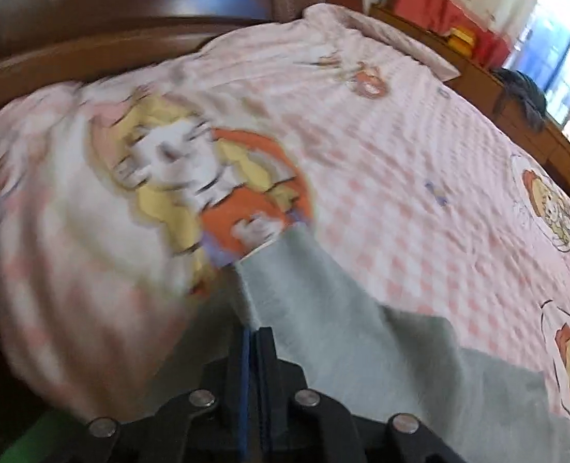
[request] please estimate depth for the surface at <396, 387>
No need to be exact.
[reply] 17 cm
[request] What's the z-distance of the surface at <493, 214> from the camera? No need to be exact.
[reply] 53 cm
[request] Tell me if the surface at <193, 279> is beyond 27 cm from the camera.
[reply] No
